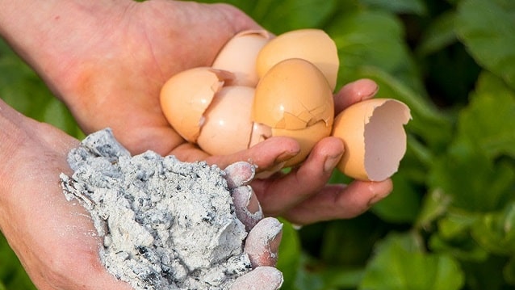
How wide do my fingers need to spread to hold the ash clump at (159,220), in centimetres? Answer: 7.3 centimetres
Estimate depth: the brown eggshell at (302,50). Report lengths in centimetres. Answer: 72.3 centimetres
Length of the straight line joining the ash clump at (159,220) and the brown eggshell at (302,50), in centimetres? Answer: 16.2 centimetres
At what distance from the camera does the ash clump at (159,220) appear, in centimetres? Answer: 61.9 centimetres
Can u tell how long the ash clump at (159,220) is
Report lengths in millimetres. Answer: 103 millimetres
